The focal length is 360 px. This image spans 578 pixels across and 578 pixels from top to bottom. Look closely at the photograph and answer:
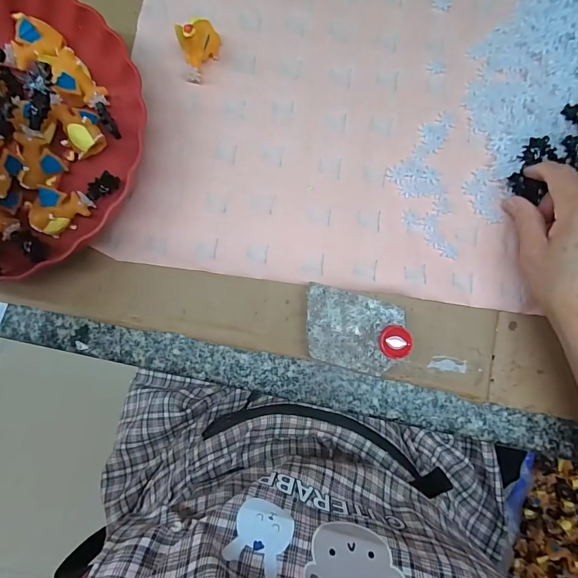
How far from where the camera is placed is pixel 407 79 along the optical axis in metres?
0.336

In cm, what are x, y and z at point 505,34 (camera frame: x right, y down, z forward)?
(20.1, -23.6, 33.7)

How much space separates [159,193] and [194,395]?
0.205 meters

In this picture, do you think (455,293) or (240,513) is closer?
(240,513)

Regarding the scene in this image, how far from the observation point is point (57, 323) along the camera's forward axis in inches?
12.46

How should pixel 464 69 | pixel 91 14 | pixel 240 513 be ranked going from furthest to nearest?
pixel 464 69
pixel 91 14
pixel 240 513

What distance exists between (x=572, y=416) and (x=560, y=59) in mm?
316

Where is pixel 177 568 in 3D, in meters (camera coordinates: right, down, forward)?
(-0.055, 0.137, 0.178)

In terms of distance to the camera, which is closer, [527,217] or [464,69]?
[527,217]

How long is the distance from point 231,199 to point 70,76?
0.166m

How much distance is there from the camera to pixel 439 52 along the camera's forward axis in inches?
13.37

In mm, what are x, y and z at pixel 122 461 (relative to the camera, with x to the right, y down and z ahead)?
(-170, 177, 372)

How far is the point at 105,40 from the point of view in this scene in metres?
0.297

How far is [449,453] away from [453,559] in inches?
7.25

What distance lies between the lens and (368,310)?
297 mm

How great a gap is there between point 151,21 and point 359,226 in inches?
10.78

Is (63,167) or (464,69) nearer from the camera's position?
(63,167)

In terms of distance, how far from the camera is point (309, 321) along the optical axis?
0.296 m

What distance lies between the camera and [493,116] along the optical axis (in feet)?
1.076

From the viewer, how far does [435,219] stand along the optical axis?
320 millimetres

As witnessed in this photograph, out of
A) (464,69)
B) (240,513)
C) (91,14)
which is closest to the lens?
(240,513)

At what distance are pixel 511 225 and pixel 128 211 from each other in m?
0.337

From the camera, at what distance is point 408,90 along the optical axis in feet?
1.099
